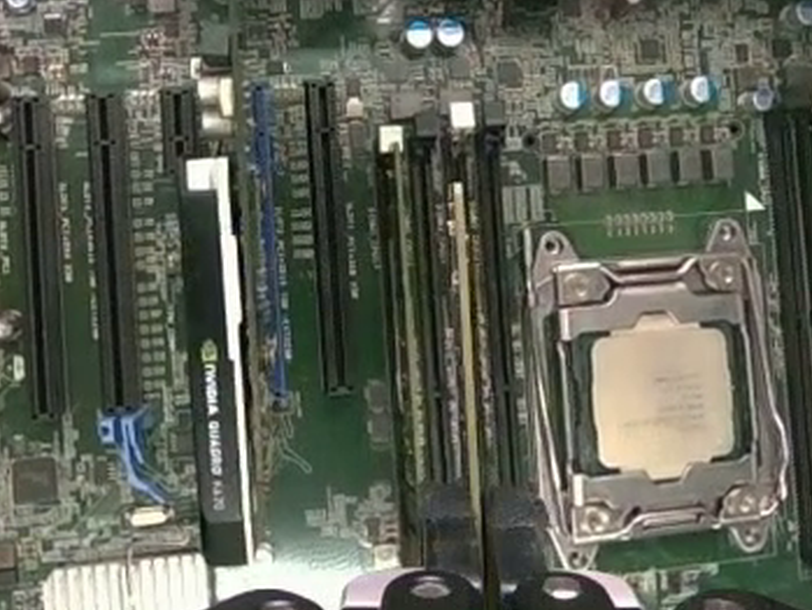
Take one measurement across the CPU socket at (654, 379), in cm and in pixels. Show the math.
Actual span: about 8.3 cm
Edge pixels: (644, 256), (667, 532)
Apparent span = sqrt((667 - 644)^2 + (532 - 256)^2) = 277 px
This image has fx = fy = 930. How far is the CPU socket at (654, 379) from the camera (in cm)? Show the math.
Distance = focal length * actual span / apparent span = 930 * 8.3 / 277 = 27.9 cm
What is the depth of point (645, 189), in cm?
28.5
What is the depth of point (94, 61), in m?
0.27
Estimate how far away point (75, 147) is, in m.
0.26
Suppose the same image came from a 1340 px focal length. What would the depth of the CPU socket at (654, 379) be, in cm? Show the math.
Distance = focal length * actual span / apparent span = 1340 * 8.3 / 277 = 40.2 cm
